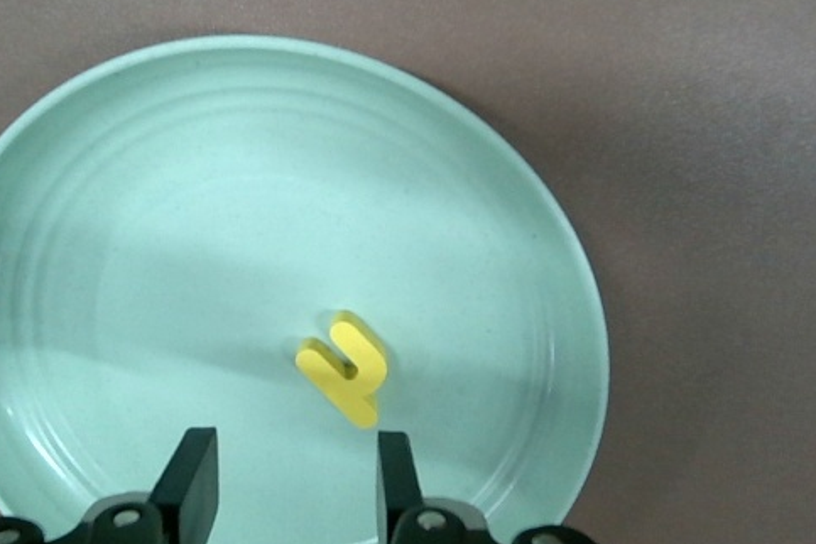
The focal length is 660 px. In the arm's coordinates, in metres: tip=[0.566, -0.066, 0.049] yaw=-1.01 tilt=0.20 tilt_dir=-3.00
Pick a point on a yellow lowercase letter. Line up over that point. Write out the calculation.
Yellow lowercase letter: at (343, 367)
Going straight down, the gripper lands at: (317, 388)
Gap right in the picture ≈ 0.009 m
Gap up in the picture ≈ 0.009 m
Picture right, in the arm's axes = (cos(yaw), sin(yaw)) = (cos(-1.01), sin(-1.01)) = (0.532, -0.847)
Picture up, in the arm's axes = (-sin(yaw), cos(yaw)) = (0.847, 0.532)
Move = gap right × picture right + gap up × picture up = 0.009 × (0.532, -0.847) + 0.009 × (0.847, 0.532) = (0.012, -0.003) m
Goal = tip + move = (0.566, -0.066) + (0.012, -0.003) = (0.578, -0.069) m
Distance to move = √(0.012² + (-0.003)²) = 0.012 m
Lined up before moving (within 0.02 m)? 0.012 < 0.02, so yes
